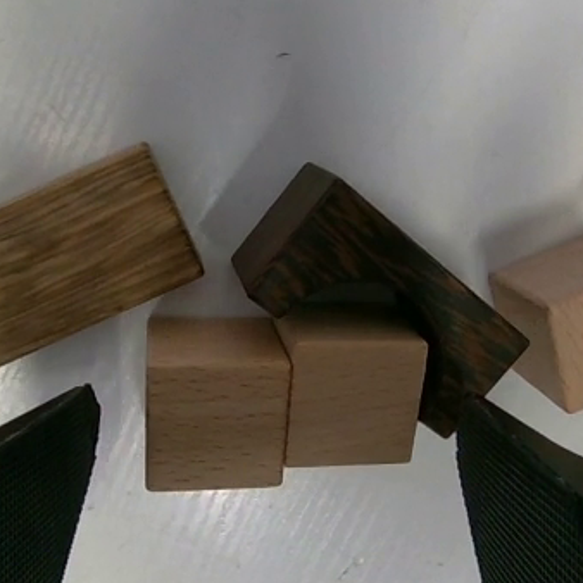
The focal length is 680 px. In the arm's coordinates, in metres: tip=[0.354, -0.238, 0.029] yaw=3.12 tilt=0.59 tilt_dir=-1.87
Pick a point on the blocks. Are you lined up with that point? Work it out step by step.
Blocks: pixel (354, 390)
Going straight down, the gripper lands at: (272, 401)
Gap right in the picture ≈ 0.017 m
Gap up in the picture ≈ 0.005 m
Picture right, in the arm's axes = (cos(yaw), sin(yaw)) = (cos(3.12), sin(3.12)) = (-1.000, 0.022)
Picture up, in the arm's axes = (-sin(yaw), cos(yaw)) = (-0.022, -1.000)
Move = gap right × picture right + gap up × picture up = 0.017 × (-1.000, 0.022) + 0.005 × (-0.022, -1.000) = (-0.017, -0.005) m
New position = tip + move = (0.354, -0.238) + (-0.017, -0.005) = (0.337, -0.243) m
Distance to move = √((-0.017)² + (-0.005)²) = 0.018 m
Lined up (within 0.02 m)? 0.018 < 0.02, so yes
